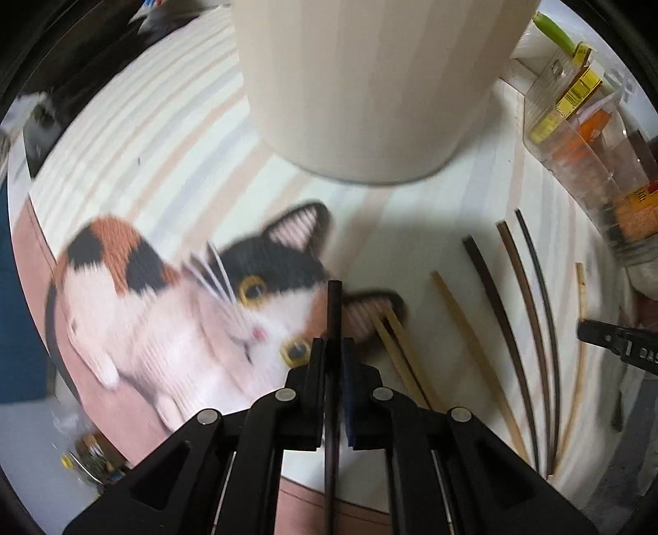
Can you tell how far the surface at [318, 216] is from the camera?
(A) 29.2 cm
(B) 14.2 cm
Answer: B
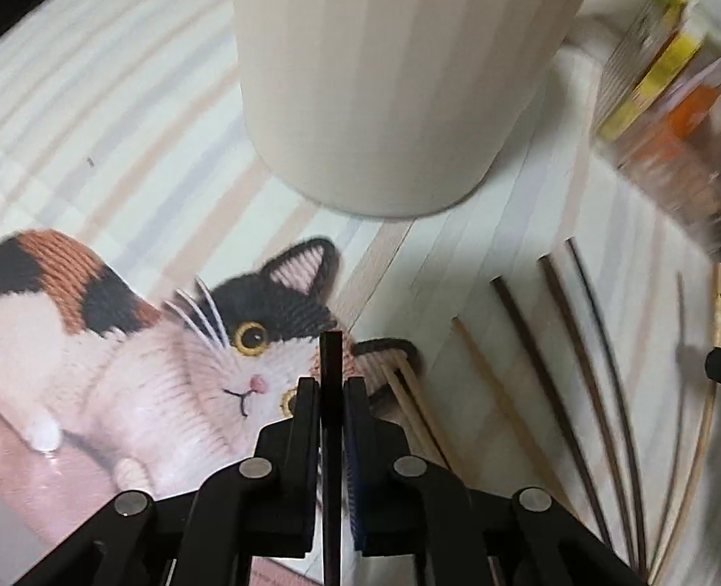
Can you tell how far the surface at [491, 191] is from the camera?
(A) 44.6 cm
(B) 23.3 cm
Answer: B
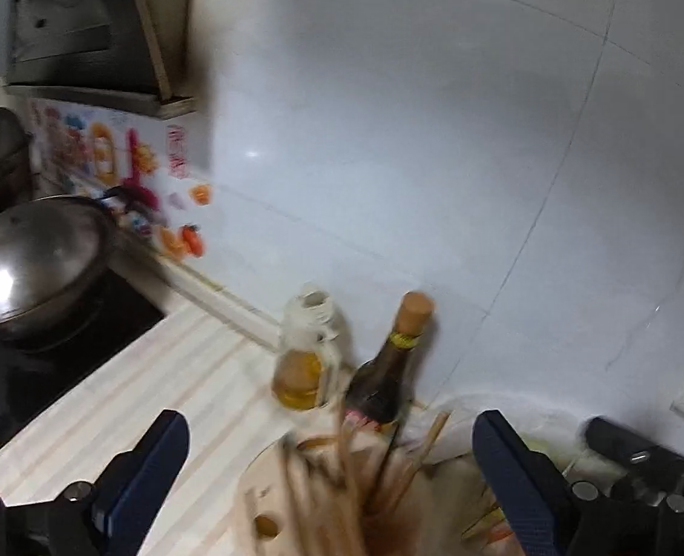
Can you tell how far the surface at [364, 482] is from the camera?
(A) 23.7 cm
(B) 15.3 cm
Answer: A
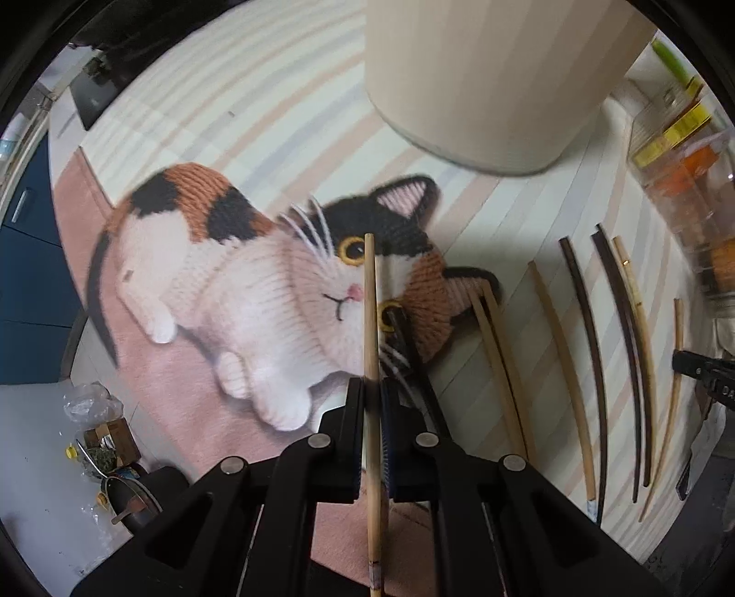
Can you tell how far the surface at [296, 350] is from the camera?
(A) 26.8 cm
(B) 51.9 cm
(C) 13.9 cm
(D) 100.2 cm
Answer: C
